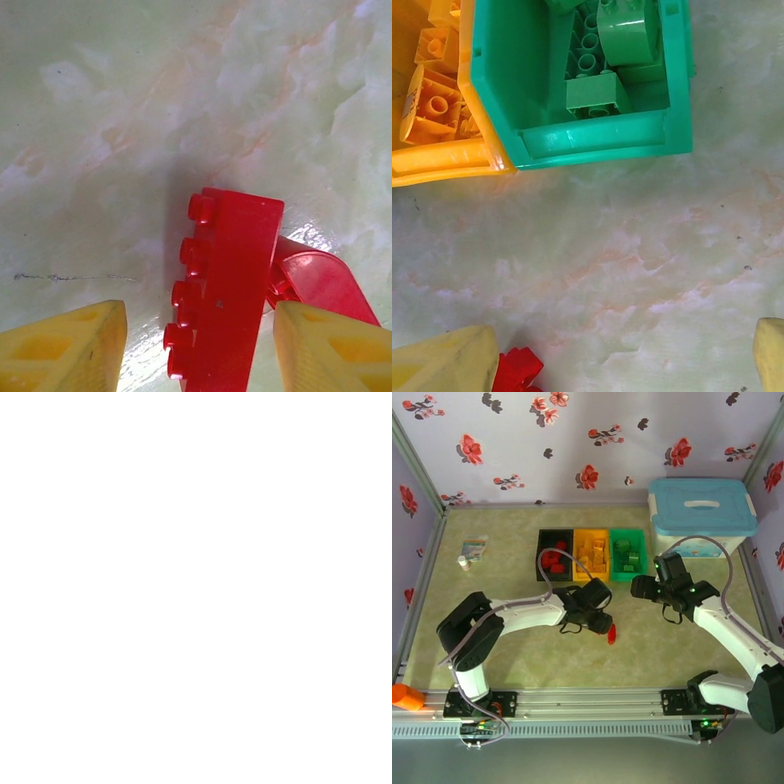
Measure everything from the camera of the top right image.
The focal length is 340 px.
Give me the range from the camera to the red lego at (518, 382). 21.2 centimetres
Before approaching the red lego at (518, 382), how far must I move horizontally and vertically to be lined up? left: 6.6 centimetres / down: 11.9 centimetres
